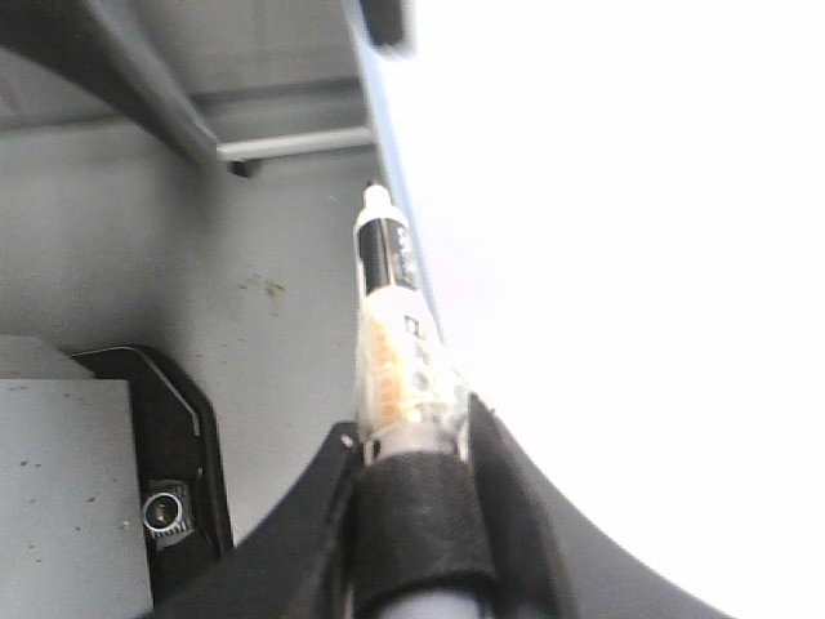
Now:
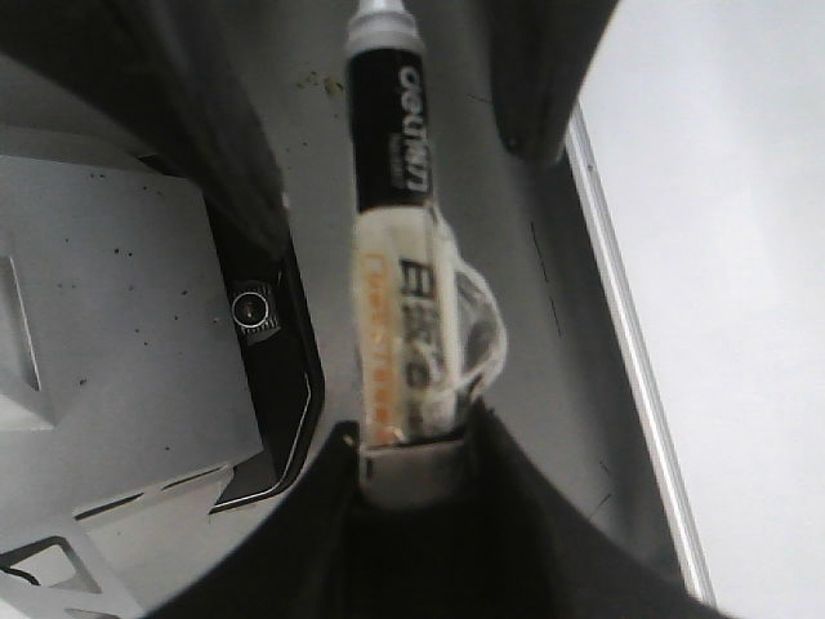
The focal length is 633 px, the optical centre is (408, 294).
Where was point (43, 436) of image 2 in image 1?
out of view
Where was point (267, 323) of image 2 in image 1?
[179, 526]
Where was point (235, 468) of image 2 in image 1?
out of view
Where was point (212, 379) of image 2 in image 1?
[109, 596]
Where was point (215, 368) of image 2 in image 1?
[115, 582]
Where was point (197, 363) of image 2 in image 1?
[95, 577]
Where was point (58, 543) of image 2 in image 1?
out of view
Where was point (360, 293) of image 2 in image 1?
moved
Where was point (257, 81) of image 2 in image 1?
[200, 281]
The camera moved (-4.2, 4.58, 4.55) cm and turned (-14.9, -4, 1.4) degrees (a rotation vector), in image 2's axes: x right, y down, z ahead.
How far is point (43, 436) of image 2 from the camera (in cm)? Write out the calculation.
Same point in image 1: out of view, so can't triangulate
Estimated depth ≈ 50.5 cm
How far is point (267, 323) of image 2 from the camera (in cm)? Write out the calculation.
Same point in image 1: (179, 526)
Lens distortion: small
Without the rotation = (179, 526) rotated by (14.9, 4, -1.4) degrees = (243, 353)
Disparity in y = 353 − 323 = 30 px
Pixels from centre = 353 − 294 = 59 px
Depth = (focal length × move down − pixels from centre × move ahead) / disparity = (633 × 4.58 − 59 × 4.55) / 30 = (2899.14 − 268.45) / 30 = 2630.69 / 30 = 87.7 cm
